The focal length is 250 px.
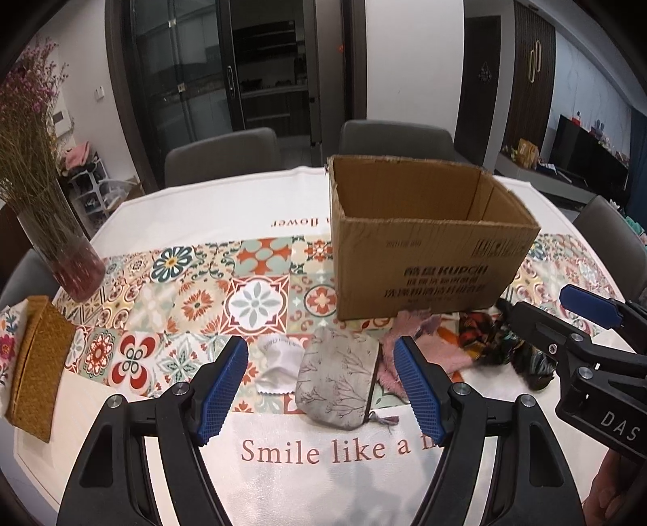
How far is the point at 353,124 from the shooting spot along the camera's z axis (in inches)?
24.43

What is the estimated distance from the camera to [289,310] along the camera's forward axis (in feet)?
1.049

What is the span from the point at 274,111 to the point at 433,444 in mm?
3520

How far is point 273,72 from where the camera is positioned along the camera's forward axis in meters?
2.521

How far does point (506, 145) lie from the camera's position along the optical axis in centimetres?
179.3

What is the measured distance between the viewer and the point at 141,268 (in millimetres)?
393

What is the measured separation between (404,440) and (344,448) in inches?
2.42

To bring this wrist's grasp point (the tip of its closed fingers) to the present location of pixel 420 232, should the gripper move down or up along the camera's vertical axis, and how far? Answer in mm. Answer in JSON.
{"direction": "up", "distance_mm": 71}

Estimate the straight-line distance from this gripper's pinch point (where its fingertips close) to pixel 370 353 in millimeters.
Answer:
140

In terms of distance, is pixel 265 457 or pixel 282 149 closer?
pixel 265 457

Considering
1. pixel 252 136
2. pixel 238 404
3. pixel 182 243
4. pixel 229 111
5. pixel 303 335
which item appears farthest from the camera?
pixel 229 111

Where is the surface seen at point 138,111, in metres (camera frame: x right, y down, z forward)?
(-1.217, -1.089, 1.043)

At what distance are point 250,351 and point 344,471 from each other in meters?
0.174

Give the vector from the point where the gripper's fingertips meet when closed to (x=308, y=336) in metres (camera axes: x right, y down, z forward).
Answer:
(-0.014, 0.039, 0.162)

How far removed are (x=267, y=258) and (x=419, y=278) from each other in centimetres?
23.8

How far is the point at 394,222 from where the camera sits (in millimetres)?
191

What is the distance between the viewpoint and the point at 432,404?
6.8 cm

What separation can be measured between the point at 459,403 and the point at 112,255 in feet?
2.158

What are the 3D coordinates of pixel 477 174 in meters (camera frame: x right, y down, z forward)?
(0.230, -0.147, 0.290)

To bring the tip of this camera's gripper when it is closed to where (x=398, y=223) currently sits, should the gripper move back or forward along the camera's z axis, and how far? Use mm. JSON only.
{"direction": "forward", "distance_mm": 62}

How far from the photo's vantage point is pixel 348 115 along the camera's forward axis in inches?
50.33

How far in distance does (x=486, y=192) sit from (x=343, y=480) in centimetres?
39.8

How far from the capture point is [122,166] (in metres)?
1.216

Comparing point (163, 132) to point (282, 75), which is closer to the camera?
point (163, 132)

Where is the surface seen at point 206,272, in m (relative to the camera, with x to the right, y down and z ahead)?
(-0.187, -0.004, 0.376)

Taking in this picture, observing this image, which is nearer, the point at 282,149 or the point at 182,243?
the point at 182,243

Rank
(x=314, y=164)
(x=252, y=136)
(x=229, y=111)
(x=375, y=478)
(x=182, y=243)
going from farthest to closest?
(x=314, y=164)
(x=229, y=111)
(x=252, y=136)
(x=182, y=243)
(x=375, y=478)
